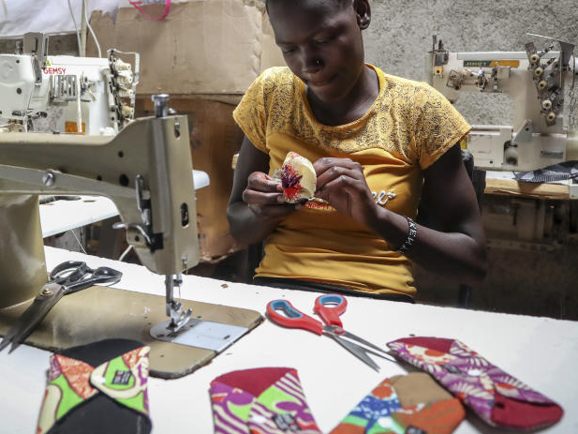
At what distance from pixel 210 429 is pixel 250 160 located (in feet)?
3.32

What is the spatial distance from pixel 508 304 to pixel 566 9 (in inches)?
60.0

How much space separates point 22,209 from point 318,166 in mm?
615

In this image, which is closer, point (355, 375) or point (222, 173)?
point (355, 375)

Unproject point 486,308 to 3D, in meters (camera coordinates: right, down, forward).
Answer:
(1.08, 0.50, 3.11)

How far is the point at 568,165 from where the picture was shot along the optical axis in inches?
85.8

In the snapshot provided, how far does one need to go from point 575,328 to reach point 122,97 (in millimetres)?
1993

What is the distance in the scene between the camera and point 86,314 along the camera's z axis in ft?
3.35

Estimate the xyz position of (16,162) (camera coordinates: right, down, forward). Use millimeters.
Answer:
(-492, -98, 994)

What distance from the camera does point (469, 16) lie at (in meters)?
2.85

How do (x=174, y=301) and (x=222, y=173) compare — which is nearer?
(x=174, y=301)

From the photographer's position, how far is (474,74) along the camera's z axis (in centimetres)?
226

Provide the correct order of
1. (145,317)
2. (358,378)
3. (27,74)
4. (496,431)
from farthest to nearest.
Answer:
(27,74)
(145,317)
(358,378)
(496,431)

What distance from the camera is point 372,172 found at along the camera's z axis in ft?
4.71

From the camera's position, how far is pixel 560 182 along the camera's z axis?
2.06 m

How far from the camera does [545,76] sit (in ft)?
6.86

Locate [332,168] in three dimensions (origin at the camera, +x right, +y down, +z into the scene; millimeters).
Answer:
(95, -108, 1229)

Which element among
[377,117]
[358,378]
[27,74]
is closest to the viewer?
[358,378]

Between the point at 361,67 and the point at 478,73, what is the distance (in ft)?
3.32

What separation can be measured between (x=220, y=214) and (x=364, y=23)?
1.77m

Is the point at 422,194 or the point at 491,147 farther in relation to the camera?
the point at 491,147

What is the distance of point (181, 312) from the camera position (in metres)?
0.96

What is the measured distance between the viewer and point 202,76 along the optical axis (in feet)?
8.93
